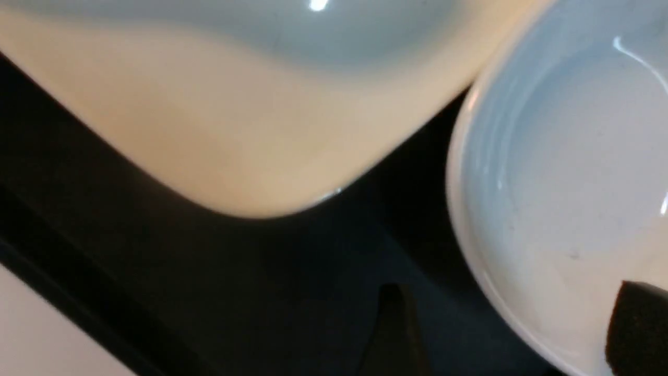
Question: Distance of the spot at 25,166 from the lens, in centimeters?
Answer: about 13.8 centimeters

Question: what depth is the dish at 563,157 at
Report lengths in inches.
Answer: about 6.7 inches

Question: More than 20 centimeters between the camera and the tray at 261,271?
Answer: no

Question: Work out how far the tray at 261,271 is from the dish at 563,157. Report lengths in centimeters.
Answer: about 11.4 centimeters

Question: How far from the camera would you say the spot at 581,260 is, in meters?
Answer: about 0.179 meters

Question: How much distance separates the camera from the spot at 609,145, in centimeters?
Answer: about 17.2 centimeters

